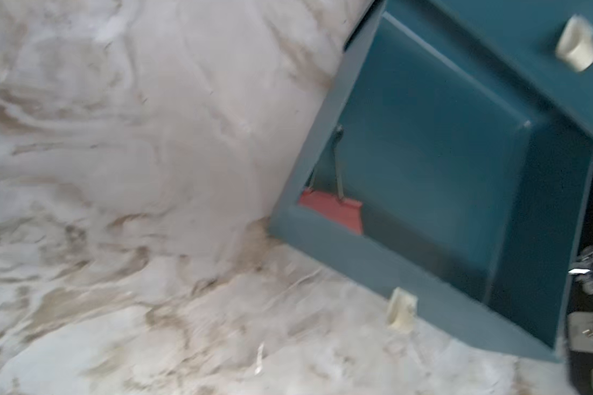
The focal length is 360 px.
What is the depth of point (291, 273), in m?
0.235
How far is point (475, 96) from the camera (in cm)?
30.1
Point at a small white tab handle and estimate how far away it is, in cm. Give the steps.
Location: (578, 45)
Endpoints: (564, 62), (592, 25)
Span in pixels = √((592 - 564)² + (62 - 25)²) = 46 px
Real span ≈ 2.2 cm
Distance = focal length × real span / span in pixels = 360 × 2.2 / 46 = 17.2 cm
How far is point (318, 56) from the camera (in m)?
0.268
